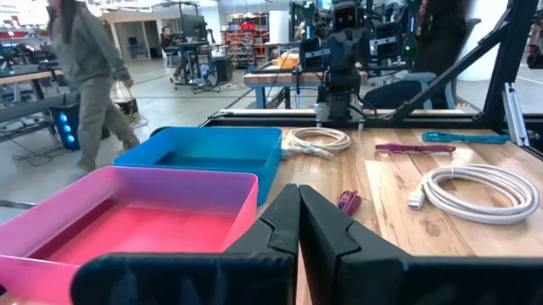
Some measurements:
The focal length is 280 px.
Input: How far does the hand need to go straight ahead to be even with the pink bin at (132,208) (centimeters)? Leave out the unit.
Output: 25.9
Input: vertical offset, wrist-cam image, gripper line to the pink bin
Report lengths in centimeters. Leave out the unit. Positive means up.
Output: -16.0
Input: To get my fingers lined up with the pink bin, which way and how far do I move sideways (centimeters)? Leave out the unit. Count right as positive.
Output: -22.1
